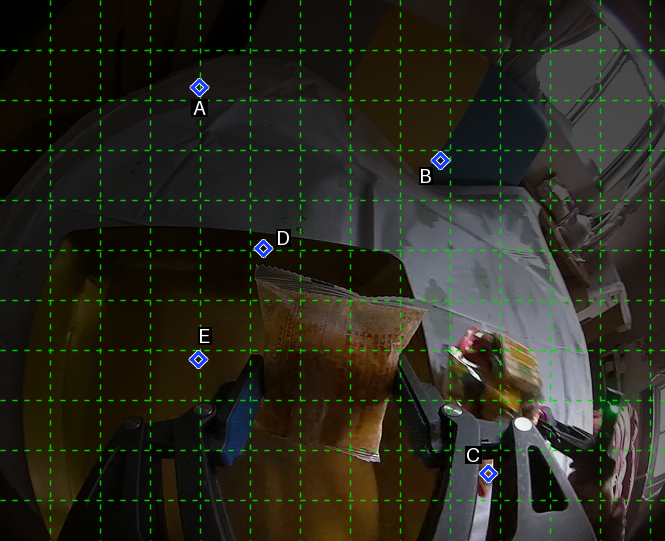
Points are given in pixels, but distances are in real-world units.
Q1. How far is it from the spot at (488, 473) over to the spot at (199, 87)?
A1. around 0.697 metres

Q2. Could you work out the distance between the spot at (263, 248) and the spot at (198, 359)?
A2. around 0.085 metres

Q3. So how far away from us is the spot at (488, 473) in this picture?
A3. around 0.147 metres

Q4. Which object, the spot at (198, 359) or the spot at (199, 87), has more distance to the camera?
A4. the spot at (199, 87)

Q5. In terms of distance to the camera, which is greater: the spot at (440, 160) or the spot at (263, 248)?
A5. the spot at (440, 160)

